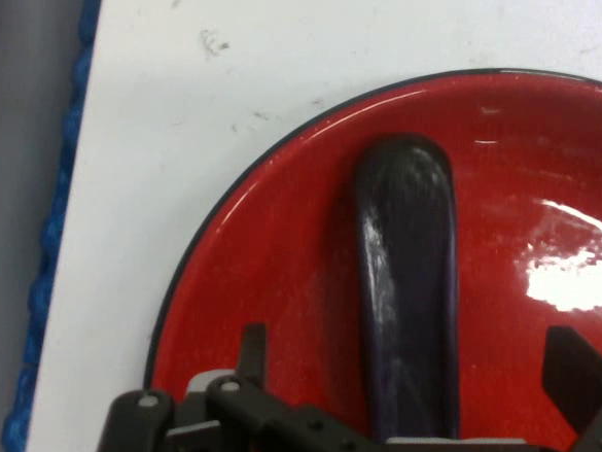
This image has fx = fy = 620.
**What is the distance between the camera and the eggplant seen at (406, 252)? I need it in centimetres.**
The camera is 22.9 cm from the eggplant seen at (406, 252).

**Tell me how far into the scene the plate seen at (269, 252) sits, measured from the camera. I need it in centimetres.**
Its depth is about 25.3 cm.

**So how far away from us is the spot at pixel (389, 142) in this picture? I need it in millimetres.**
Estimated at 244 mm.

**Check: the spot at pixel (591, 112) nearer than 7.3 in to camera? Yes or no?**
no

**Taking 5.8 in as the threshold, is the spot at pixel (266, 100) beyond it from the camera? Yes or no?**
yes

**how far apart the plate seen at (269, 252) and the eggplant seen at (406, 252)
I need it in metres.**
My estimate is 0.057 m.

